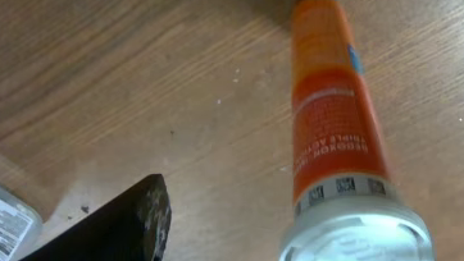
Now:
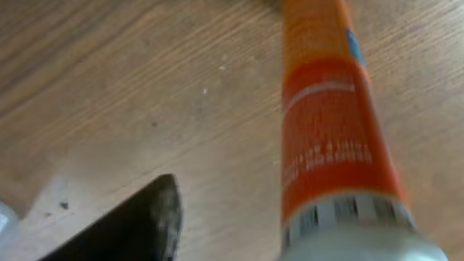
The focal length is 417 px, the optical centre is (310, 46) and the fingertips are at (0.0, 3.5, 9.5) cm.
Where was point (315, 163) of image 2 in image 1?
[321, 152]
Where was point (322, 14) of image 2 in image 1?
[326, 31]
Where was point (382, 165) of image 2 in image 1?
[377, 157]
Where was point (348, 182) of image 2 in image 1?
[348, 166]
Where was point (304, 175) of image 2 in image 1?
[312, 161]
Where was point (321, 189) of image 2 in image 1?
[325, 172]
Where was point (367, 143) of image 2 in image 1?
[364, 138]
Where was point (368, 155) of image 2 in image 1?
[365, 147]
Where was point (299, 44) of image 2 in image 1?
[306, 57]
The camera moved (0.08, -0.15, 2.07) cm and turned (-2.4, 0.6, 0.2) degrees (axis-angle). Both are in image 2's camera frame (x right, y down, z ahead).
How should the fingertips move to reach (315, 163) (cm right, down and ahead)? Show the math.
In image 1: (321, 152)
Lens distortion: small
Corrected for the turn = (321, 152) rotated by (2.4, -0.6, -0.2) degrees = (317, 134)
Parallax in y = 134 - 163 = -29 px
Pixels from centre = 134 - 46 = 88 px
Depth = (focal length × move down - pixels from centre × move ahead) / parallax = (417 × (-0.15) - 88 × 2.07) / (-29) = (-62.55 - 182.16) / (-29) = -244.71 / (-29) = 8.4 cm
Right of the camera = (x - centre x) × depth / focal length = (315 - 310) × 8.4 / 417 = 0.1 cm
Down from the camera = (y - centre y) × depth / focal length = (163 - 46) × 8.4 / 417 = 2.4 cm
Offset = (right, down, depth) - fingertips = (0.1, 2.4, 8.4) - (0.0, 3.5, 9.5) = (0.1, -1.1, -1.1) cm
Is that point where the fingertips would close? maybe
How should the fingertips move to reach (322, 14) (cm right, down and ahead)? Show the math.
In image 1: (326, 31)
Lens distortion: small
Corrected for the turn = (326, 31) rotated by (2.4, -0.6, -0.2) degrees = (322, 13)
Parallax in y = 13 - 14 = -1 px, too small to triangulate
Estimated depth ≈ 15.0 cm
Right of the camera = (x - centre x) × depth / focal length = (322 - 310) × 15.0 / 417 = 0.4 cm
Down from the camera = (y - centre y) × depth / focal length = (14 - 46) × 15.0 / 417 = -1.2 cm
Offset = (right, down, depth) - fingertips = (0.4, -1.2, 15.0) - (0.0, 3.5, 9.5) = (0.4, -4.7, 5.5) cm
Is that point where the fingertips would close? no
